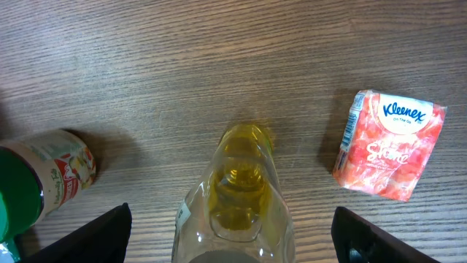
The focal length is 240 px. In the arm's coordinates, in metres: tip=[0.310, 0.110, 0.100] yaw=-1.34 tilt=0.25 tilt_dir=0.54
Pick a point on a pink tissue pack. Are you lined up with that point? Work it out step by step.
Pink tissue pack: at (391, 146)
Spot straight below the gripper: (242, 147)
Gap right in the image ≈ 0.106 m
Gap up in the image ≈ 0.011 m
Image right, in the arm's axes = (cos(yaw), sin(yaw)) = (cos(-1.34), sin(-1.34)) = (0.229, -0.973)
Image up, in the arm's axes = (-sin(yaw), cos(yaw)) = (0.973, 0.229)
Move = gap right · image right + gap up · image up = 0.106 · (0.229, -0.973) + 0.011 · (0.973, 0.229) = (0.035, -0.101) m
Goal = tip + move = (0.310, 0.110) + (0.035, -0.101) = (0.345, 0.009) m
Distance to move = √(0.035² + (-0.101)²) = 0.107 m
Lined up (within 0.02 m)? 0.107 ≥ 0.02, so no
